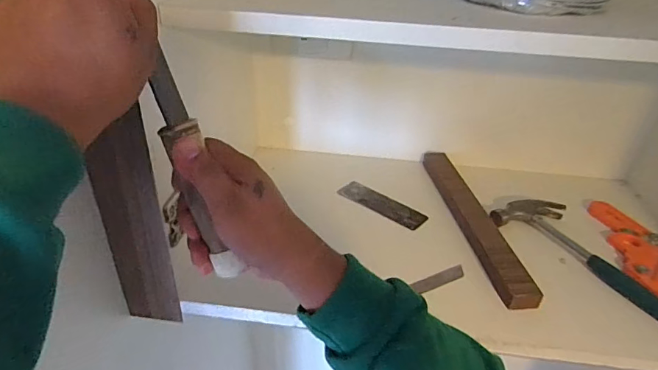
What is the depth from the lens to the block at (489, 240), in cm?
58.2
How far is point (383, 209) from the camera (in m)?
0.61
